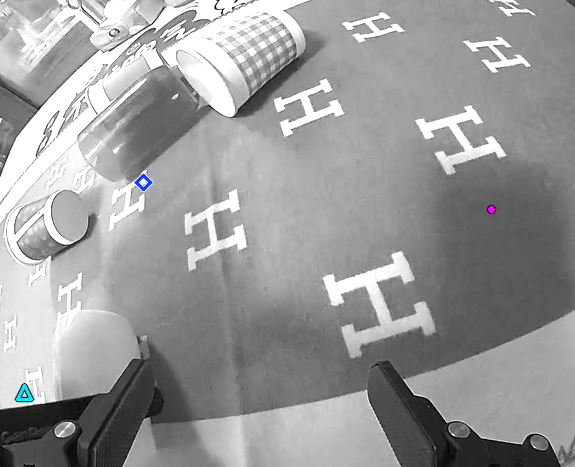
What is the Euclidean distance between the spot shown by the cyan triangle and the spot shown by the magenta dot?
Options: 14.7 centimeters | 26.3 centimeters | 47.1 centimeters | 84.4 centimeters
47.1 centimeters
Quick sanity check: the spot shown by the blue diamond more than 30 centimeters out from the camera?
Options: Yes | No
No
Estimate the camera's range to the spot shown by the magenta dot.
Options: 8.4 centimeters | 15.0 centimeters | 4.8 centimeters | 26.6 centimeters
15.0 centimeters
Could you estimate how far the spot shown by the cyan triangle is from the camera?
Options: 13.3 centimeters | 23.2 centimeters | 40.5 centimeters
23.2 centimeters
